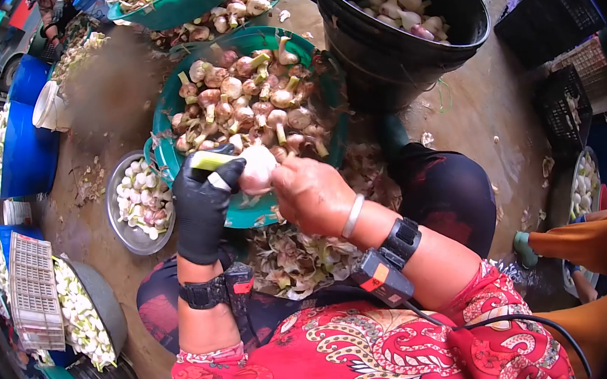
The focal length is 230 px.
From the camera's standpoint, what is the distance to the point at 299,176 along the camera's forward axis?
0.813 feet

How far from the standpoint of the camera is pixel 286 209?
268 mm

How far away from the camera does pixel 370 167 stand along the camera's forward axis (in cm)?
63.1

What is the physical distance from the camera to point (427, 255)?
0.21 metres

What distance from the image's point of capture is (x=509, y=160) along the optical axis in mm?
613

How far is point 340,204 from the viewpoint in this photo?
24.8 cm

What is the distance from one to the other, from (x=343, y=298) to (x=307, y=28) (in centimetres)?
83.3

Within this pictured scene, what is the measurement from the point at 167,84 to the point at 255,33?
297 mm

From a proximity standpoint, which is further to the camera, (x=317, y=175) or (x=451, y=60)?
(x=451, y=60)

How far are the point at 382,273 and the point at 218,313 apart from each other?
203 millimetres

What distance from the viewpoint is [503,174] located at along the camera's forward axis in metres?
0.61

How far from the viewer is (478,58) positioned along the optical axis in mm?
607

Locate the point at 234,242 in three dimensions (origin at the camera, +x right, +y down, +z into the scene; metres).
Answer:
(-0.195, 0.151, 0.611)

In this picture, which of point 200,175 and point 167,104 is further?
point 167,104

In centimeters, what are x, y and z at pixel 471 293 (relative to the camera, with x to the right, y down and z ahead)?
(18.6, 11.5, 18.1)

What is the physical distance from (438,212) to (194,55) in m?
0.71

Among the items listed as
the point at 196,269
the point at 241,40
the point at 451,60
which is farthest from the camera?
the point at 241,40

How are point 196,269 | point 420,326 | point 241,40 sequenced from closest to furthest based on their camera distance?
point 420,326 < point 196,269 < point 241,40

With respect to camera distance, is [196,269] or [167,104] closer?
[196,269]

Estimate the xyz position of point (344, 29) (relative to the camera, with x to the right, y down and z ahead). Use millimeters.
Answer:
(69, -266, 308)

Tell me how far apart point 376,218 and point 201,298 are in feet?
0.73

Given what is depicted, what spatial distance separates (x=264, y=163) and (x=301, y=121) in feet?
1.03

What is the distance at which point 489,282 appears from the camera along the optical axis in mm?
175
